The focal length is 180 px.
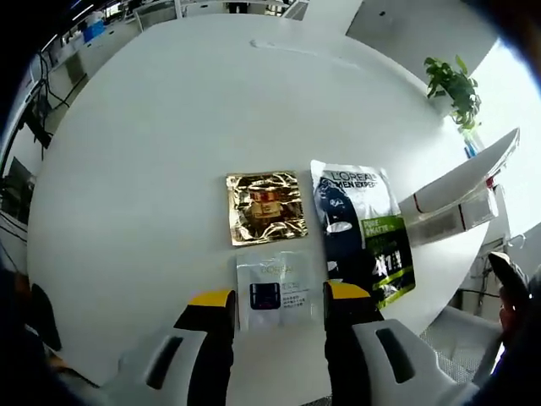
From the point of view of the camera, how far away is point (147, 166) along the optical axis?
0.466 feet

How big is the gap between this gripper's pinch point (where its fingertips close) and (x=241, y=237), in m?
0.036

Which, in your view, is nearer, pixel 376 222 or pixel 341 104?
pixel 376 222

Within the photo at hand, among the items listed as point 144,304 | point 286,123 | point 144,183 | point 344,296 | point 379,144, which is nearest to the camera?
point 344,296

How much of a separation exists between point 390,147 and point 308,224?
200mm

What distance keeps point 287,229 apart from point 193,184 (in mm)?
91

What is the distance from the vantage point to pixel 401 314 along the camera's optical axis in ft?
0.453

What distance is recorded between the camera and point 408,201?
0.549 feet

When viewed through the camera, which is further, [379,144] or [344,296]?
[379,144]

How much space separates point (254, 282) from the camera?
0.421 feet

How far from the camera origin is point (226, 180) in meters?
0.154

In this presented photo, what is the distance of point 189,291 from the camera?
0.378 ft

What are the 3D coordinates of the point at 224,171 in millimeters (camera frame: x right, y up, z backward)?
(-45, 29, -157)

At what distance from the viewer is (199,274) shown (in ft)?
0.400

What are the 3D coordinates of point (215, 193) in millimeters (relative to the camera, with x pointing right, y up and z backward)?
(-50, 8, -148)

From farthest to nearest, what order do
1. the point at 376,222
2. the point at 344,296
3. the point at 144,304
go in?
1. the point at 376,222
2. the point at 144,304
3. the point at 344,296

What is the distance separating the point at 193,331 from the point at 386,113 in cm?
41.2

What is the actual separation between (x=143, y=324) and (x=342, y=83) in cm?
45.6

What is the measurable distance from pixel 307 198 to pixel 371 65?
0.621 m

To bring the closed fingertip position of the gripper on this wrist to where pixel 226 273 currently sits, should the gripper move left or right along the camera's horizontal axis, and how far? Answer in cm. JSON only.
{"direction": "left", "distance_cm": 3.4}

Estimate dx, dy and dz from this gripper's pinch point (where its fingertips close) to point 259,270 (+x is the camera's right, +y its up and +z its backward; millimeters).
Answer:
(-9, -2, -9)

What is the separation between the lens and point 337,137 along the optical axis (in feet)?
0.673

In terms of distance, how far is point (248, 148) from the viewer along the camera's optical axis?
0.171 meters

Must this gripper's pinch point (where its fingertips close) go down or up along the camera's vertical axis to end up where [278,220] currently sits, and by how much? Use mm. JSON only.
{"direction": "up", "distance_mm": 36}

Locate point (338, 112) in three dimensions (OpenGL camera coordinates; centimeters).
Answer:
(9.5, 13.4, -22.8)

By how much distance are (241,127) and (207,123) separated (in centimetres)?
3.8
